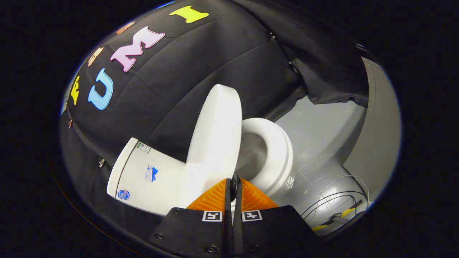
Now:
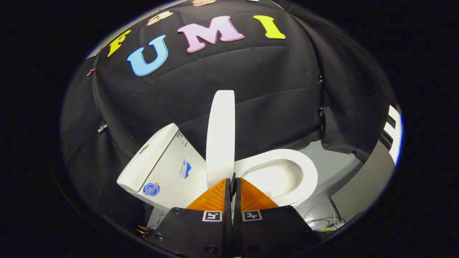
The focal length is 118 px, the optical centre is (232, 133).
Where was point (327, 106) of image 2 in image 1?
[296, 59]
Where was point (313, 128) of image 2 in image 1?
[295, 85]
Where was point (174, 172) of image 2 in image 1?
[139, 178]
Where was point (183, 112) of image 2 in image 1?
[147, 123]
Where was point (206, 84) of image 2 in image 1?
[152, 90]
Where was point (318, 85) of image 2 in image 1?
[273, 41]
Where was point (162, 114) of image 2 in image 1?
[133, 132]
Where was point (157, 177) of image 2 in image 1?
[125, 184]
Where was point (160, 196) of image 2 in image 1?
[132, 199]
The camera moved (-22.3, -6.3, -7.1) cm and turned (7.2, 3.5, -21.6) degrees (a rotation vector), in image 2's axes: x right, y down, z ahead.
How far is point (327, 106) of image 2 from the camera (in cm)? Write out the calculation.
Match in image 1: (296, 59)
Lens distortion: too large to triangulate
Depth ≈ 75.0 cm
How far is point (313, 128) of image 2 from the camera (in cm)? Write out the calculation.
Match in image 1: (295, 85)
Lens distortion: too large to triangulate
Depth ≈ 91.1 cm
